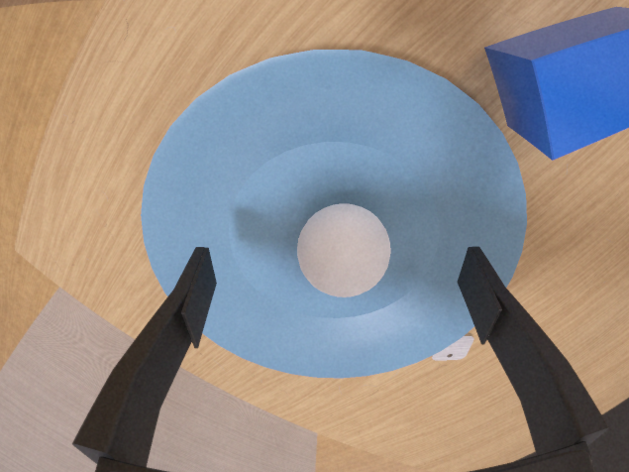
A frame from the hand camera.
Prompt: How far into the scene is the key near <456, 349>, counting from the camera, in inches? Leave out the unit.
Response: 8.7

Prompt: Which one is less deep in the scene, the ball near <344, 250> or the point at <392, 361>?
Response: ball near <344, 250>

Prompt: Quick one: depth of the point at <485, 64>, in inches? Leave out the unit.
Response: 5.0

